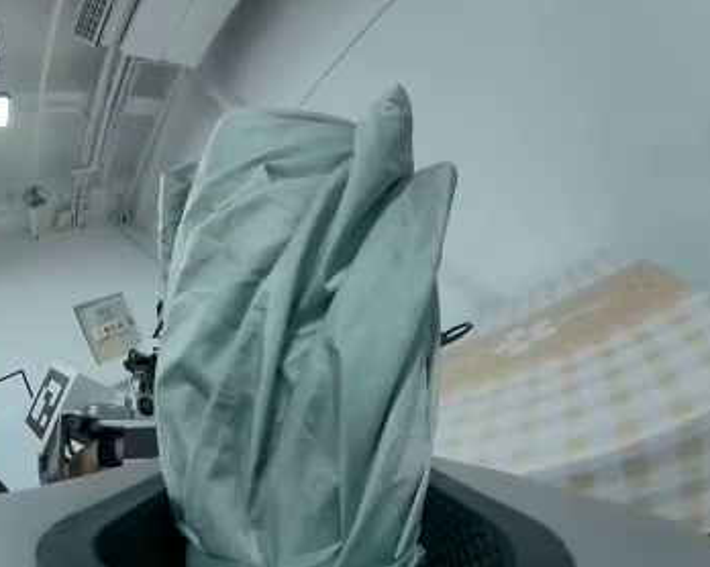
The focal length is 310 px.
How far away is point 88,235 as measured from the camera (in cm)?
205.1

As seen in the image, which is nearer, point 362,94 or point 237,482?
point 237,482

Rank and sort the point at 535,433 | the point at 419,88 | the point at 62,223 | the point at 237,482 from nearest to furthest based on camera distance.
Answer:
1. the point at 237,482
2. the point at 535,433
3. the point at 419,88
4. the point at 62,223

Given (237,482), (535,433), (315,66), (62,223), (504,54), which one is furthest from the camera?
(62,223)

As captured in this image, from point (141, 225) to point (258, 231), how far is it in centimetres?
303.6

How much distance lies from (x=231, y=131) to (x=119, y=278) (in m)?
2.801

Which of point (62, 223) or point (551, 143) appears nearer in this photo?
point (551, 143)

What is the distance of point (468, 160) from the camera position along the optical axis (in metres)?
1.159

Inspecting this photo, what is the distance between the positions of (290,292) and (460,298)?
1330 mm

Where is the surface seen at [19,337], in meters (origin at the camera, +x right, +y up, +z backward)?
(-2.289, -0.344, -1.358)

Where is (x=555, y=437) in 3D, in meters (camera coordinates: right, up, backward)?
(0.272, -0.196, -0.353)

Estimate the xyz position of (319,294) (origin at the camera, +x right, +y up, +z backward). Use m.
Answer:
(-0.009, -0.003, -0.079)

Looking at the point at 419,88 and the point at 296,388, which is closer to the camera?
the point at 296,388

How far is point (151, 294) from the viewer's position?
2.307 m

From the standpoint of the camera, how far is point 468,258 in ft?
4.129

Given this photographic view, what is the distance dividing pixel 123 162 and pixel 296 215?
2719 mm

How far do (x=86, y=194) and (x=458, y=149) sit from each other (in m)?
2.607

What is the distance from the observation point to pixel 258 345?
72 mm

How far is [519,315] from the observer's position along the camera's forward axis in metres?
0.907

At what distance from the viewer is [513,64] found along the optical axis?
97.1 cm

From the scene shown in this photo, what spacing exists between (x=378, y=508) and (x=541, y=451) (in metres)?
0.398

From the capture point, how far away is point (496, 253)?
1197mm

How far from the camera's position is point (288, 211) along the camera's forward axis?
0.083m
